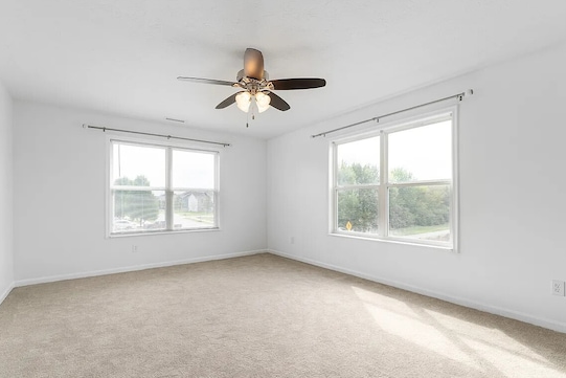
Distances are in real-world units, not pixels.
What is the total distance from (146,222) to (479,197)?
4.72 m

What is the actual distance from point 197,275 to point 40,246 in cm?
215

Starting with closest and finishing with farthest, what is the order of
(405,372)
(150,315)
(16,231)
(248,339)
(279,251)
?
(405,372), (248,339), (150,315), (16,231), (279,251)

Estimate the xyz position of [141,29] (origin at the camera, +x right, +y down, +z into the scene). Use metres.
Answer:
(-1.13, -1.26, 2.36)

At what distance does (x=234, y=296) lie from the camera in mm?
3372

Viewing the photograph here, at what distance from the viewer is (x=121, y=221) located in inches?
182

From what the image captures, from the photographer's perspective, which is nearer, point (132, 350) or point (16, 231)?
point (132, 350)

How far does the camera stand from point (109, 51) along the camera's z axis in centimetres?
268

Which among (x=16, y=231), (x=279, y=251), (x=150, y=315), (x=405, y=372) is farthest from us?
(x=279, y=251)

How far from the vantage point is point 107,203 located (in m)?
4.43

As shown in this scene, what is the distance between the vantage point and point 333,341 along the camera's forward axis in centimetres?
228

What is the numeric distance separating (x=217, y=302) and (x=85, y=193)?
8.95 ft

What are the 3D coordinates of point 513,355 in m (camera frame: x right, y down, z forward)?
(1.67, 1.21, 2.09)

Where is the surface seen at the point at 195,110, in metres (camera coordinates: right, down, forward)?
(-1.31, -1.15, 4.34)

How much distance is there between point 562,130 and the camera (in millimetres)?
2549

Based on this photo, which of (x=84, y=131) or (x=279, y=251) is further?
(x=279, y=251)

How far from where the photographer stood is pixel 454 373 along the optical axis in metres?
1.86

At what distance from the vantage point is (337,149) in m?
4.82

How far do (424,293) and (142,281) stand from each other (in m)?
3.69

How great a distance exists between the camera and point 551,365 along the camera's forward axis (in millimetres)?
1954

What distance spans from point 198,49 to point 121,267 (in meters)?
3.59

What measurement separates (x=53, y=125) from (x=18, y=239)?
162 cm

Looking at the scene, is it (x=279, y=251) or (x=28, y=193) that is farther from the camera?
(x=279, y=251)
